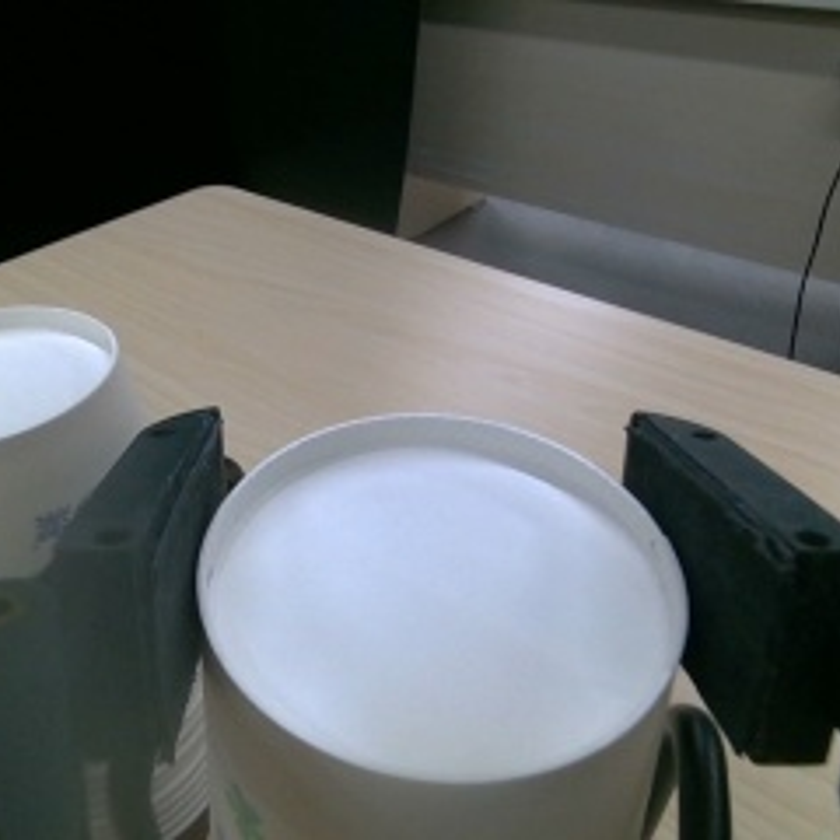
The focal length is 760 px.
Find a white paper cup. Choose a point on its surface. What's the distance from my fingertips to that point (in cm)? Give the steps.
Where the fingertips would meet: pixel (415, 477), depth: about 11.2 cm
White paper cup: pixel (442, 589), depth: about 8.4 cm
Forward = object depth - fingertip depth = 8.4 - 11.2 = -2.8 cm
Right of the fingertips: about 0.1 cm
Down from the fingertips: about 1.0 cm
Straight-line distance = sqrt(forward^2 + right^2 + down^2) = sqrt((-2.8)^2 + 0.1^2 + 1.0^2) = 3.0 cm
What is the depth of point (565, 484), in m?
0.096
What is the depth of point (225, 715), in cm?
7.8
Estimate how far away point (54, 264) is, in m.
0.528
